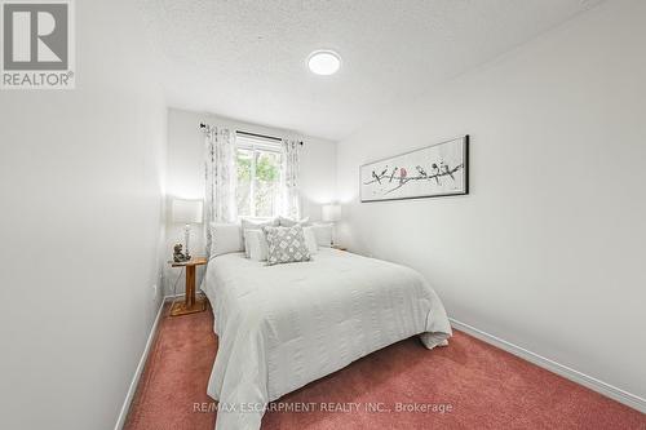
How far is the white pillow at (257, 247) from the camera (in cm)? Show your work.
Edge pixels: (255, 229), (255, 260)
Real span: about 35.2 cm
Span in pixels = 260 - 229 = 31 px
Focal length: about 220 px
Distance = focal length * real span / span in pixels = 220 * 35.2 / 31 = 249.8 cm
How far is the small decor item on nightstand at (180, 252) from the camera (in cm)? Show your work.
Edge pixels: (180, 242), (180, 262)
Real span: about 23.9 cm
Span in pixels = 262 - 242 = 20 px
Distance = focal length * real span / span in pixels = 220 * 23.9 / 20 = 262.9 cm
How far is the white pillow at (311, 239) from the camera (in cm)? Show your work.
Edge pixels: (308, 226), (313, 255)
Real span: about 37.2 cm
Span in pixels = sqrt((313 - 308)^2 + (255 - 226)^2) = 29 px
Distance = focal length * real span / span in pixels = 220 * 37.2 / 29 = 282.2 cm
